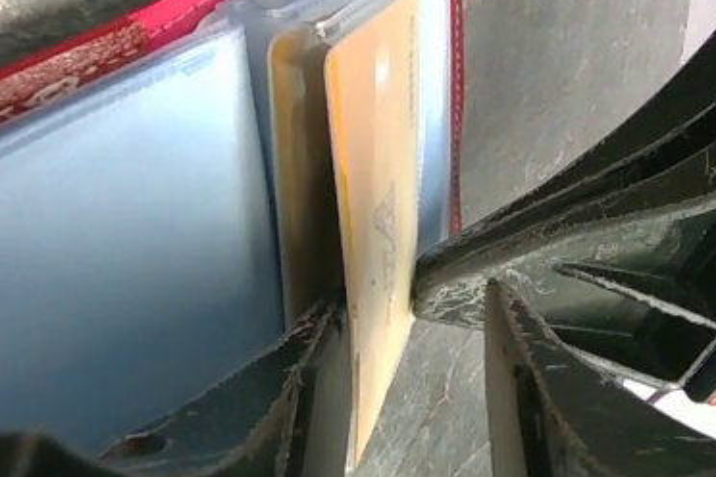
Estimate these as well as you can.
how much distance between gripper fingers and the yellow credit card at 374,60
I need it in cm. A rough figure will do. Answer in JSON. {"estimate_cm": 5}
